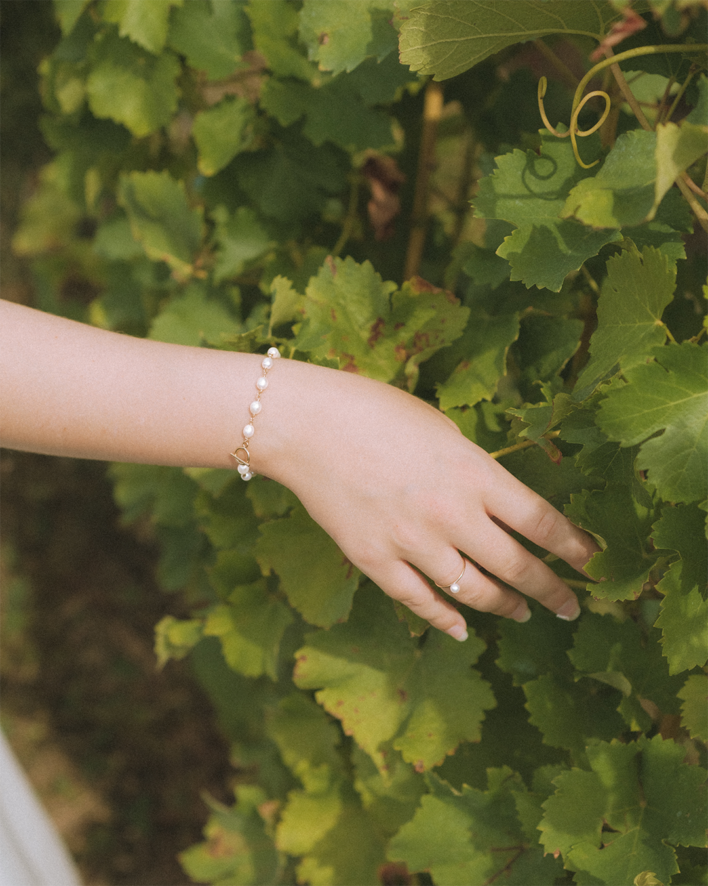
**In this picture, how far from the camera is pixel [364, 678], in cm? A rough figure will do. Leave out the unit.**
53

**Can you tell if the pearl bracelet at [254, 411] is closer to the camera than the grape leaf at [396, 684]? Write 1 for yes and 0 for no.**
1

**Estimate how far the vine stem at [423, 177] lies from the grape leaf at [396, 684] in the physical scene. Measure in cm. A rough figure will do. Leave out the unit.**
29

